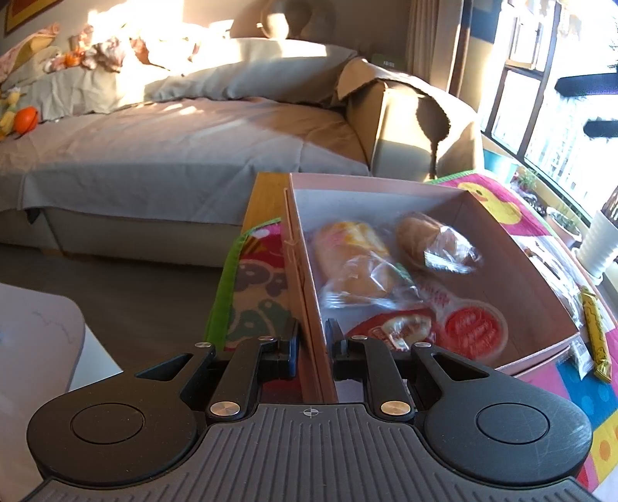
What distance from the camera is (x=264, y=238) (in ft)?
0.889

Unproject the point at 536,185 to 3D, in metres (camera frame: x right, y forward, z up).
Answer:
(1.953, 1.893, 0.596)

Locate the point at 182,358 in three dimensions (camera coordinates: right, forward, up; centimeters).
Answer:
(-4.1, 8.1, -3.3)

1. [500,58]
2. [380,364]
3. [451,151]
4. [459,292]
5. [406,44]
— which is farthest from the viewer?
[500,58]

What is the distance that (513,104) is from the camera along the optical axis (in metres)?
2.203

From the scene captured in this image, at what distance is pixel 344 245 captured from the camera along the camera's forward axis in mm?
223

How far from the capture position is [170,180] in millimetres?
642

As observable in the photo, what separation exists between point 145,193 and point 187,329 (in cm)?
38.3

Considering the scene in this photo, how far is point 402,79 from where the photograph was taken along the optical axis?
0.587 m

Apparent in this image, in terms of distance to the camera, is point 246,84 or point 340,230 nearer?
point 340,230

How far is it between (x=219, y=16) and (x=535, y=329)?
1575mm

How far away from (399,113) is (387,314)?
54.0 centimetres

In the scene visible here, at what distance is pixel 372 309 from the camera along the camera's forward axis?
0.665 feet

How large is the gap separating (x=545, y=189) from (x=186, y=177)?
2.587 meters

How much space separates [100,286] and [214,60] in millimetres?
963

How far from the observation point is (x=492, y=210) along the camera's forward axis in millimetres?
406

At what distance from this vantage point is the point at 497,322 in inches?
7.00

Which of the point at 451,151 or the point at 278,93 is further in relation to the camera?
the point at 278,93

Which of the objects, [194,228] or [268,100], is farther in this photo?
[268,100]

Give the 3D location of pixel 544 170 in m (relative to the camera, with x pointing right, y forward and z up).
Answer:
(2.204, 1.981, 0.799)

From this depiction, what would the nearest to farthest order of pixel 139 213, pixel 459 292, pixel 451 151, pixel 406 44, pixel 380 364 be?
pixel 380 364, pixel 459 292, pixel 451 151, pixel 139 213, pixel 406 44

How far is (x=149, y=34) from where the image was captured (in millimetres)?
805

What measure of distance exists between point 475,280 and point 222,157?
59.5 centimetres
